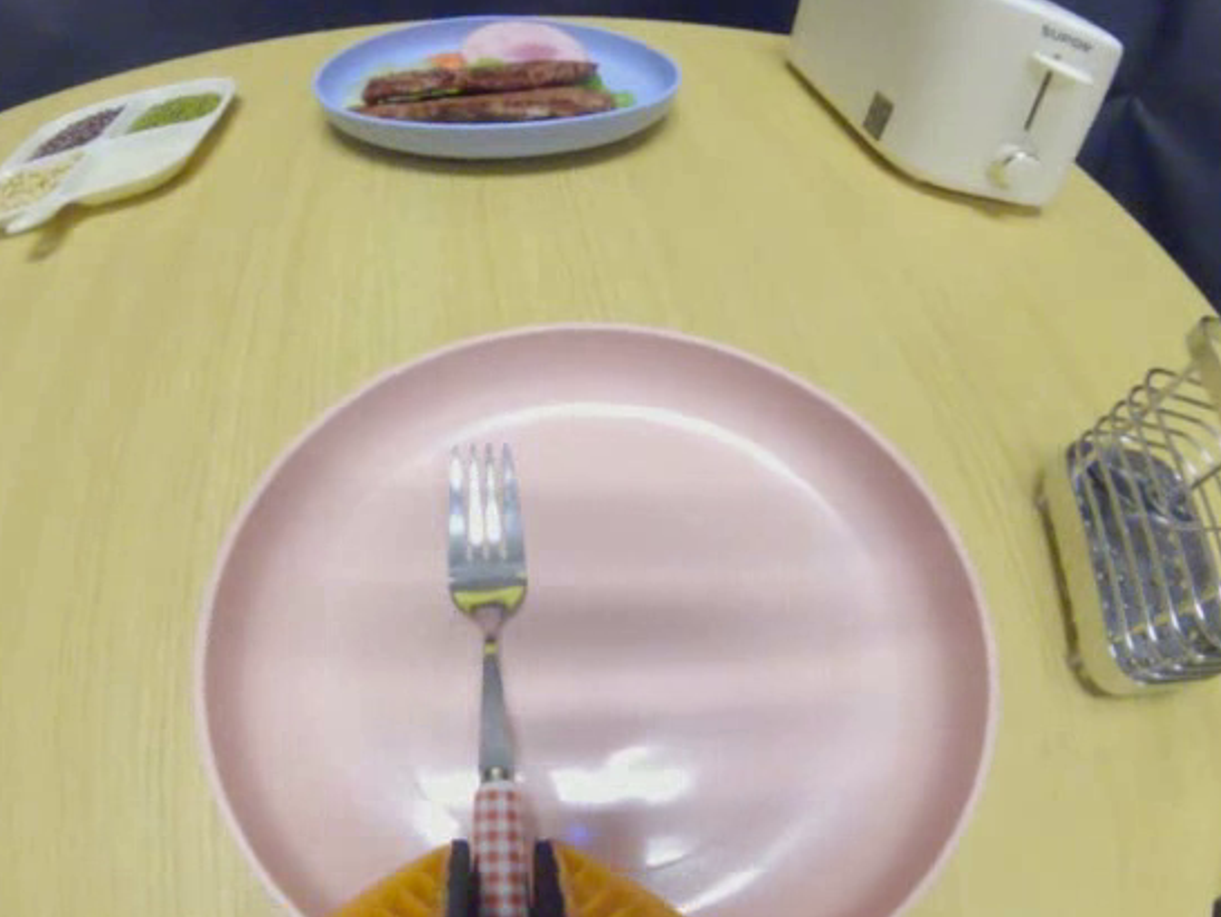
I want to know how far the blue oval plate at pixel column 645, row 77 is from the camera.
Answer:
33.2 centimetres
